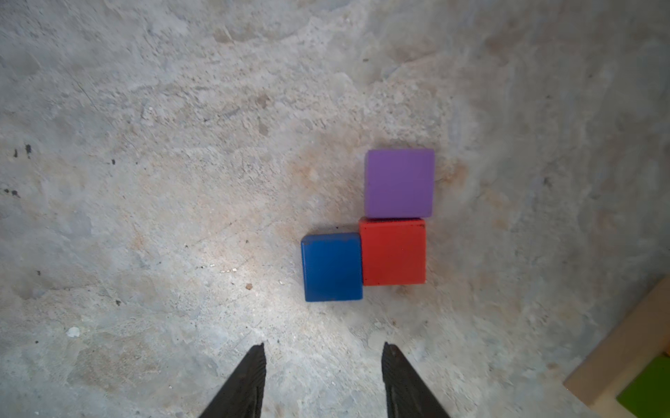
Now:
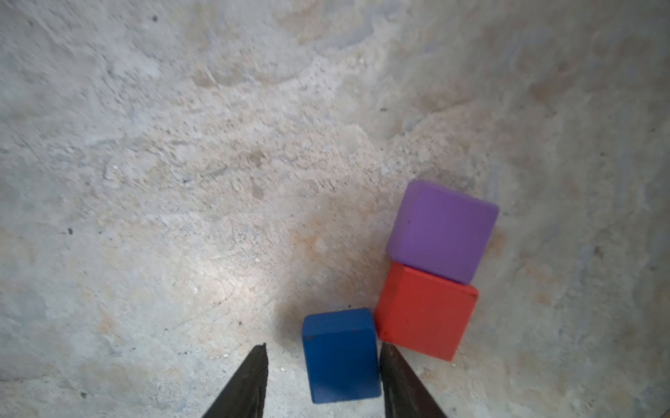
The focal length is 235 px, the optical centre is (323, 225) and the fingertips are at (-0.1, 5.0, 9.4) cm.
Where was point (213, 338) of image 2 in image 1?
[224, 254]
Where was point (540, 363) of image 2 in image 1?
[500, 281]
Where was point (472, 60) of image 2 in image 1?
[438, 18]
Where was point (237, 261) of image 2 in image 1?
[245, 188]
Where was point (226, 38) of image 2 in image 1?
[241, 3]
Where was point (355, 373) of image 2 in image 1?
[343, 282]
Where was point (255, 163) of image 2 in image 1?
[261, 105]
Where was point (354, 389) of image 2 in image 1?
[338, 290]
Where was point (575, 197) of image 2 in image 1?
[526, 134]
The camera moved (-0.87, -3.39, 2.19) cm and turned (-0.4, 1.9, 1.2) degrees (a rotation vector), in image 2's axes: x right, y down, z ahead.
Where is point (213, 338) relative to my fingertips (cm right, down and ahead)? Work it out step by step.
Match in image 1: (224, 254)
Lens distortion: small
Without the rotation = (224, 254) rotated by (0.4, -1.9, -1.2) degrees = (215, 255)
Parallax in y = 255 − 338 = -83 px
Pixels from centre = 255 − 225 = 30 px
Depth = (focal length × move down − pixels from centre × move ahead) ÷ parallax = (235 × (-3.39) − 30 × 2.19) ÷ (-83) = (-796.65 − 65.7) ÷ (-83) = -862.35 ÷ (-83) = 10.4 cm
Right of the camera ≈ -4.9 cm
Down from the camera ≈ 4.6 cm
Offset = (right, down, depth) − fingertips = (-4.9, 4.6, 10.4) − (-0.1, 5.0, 9.4) = (-4.8, -0.4, 1.0) cm
Between the fingers? maybe
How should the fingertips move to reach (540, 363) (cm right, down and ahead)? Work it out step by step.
Match in image 1: (500, 281)
Lens distortion: small
Without the rotation = (500, 281) rotated by (0.4, -1.9, -1.2) degrees = (489, 274)
Parallax in y = 274 − 363 = -89 px
Pixels from centre = 274 − 225 = 49 px
Depth = (focal length × move down − pixels from centre × move ahead) ÷ parallax = (235 × (-3.39) − 49 × 2.19) ÷ (-89) = (-796.65 − 107.31) ÷ (-89) = -903.96 ÷ (-89) = 10.2 cm
Right of the camera ≈ 9.5 cm
Down from the camera ≈ 5.6 cm
Offset = (right, down, depth) − fingertips = (9.5, 5.6, 10.2) − (-0.1, 5.0, 9.4) = (9.6, 0.6, 0.8) cm
Between the fingers? no
